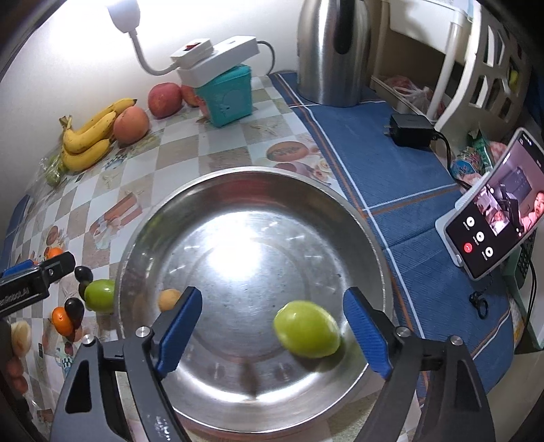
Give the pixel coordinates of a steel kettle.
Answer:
(332, 51)

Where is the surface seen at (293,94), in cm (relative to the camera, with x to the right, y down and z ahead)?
(4.2, -26.0, 32.5)

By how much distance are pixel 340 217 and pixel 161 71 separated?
25.9 cm

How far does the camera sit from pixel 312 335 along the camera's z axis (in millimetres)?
126

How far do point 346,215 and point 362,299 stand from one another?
0.296ft

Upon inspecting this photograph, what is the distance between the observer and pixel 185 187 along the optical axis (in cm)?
19.2

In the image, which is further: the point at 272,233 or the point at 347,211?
the point at 272,233

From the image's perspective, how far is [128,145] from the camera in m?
0.296

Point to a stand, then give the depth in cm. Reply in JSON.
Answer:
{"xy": [448, 240], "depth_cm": 17.3}

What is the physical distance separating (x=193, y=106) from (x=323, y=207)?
13.17 inches

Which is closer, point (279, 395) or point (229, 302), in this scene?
point (279, 395)

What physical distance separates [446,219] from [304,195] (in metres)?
0.187

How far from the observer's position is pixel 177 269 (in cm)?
18.8

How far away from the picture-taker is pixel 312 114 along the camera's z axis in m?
0.289

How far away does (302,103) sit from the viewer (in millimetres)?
308

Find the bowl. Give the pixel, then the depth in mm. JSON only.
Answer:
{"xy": [255, 238], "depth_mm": 198}

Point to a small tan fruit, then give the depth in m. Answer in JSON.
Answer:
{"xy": [169, 299], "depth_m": 0.154}

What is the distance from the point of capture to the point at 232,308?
17.0 centimetres

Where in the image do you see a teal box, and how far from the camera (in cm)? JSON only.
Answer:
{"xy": [226, 99], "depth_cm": 24.7}

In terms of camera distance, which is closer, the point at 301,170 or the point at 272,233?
the point at 272,233

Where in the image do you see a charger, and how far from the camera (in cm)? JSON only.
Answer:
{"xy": [411, 131], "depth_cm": 22.6}

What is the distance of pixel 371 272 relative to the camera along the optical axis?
0.151m

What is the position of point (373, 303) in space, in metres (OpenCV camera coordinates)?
(0.079, 0.053, 0.141)
